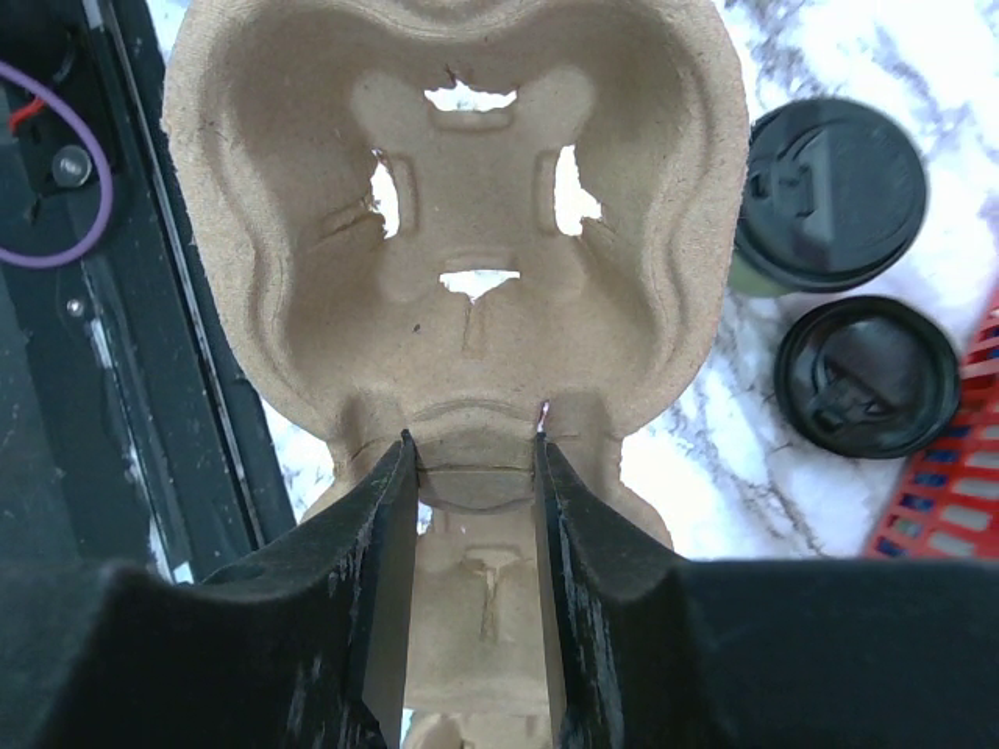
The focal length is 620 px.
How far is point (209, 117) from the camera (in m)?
0.108
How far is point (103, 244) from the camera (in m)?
0.438
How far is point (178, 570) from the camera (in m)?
0.421
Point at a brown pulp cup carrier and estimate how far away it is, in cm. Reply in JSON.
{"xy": [292, 97], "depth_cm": 12.1}
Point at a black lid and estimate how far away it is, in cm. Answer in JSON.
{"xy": [865, 373], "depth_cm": 34.9}
